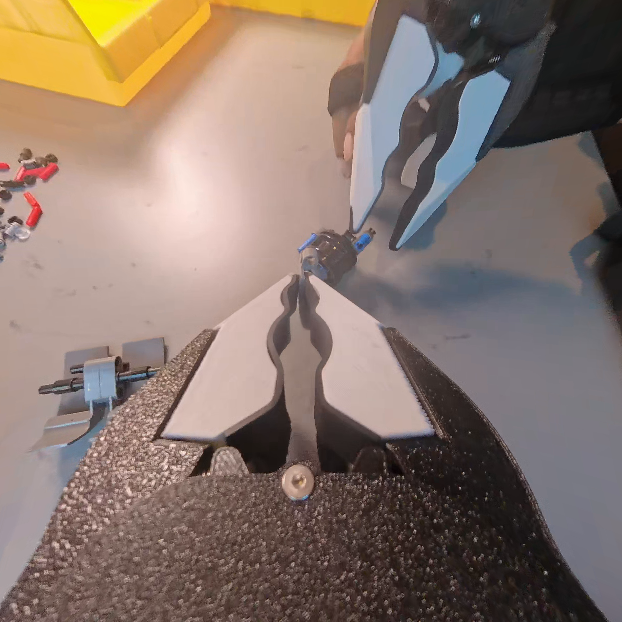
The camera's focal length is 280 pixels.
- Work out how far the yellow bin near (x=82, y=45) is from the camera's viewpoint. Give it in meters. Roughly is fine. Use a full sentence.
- The estimated depth of the yellow bin near (x=82, y=45) from the camera is 0.21 m.
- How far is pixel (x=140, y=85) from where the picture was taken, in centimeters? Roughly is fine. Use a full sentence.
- Looking through the camera, pixel (x=140, y=85) is about 26 cm away.
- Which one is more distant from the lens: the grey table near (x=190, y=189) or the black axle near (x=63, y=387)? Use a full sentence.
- Ranking the grey table near (x=190, y=189) and the black axle near (x=63, y=387) by depth, the farther comes out as the grey table.
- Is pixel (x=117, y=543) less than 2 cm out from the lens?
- No
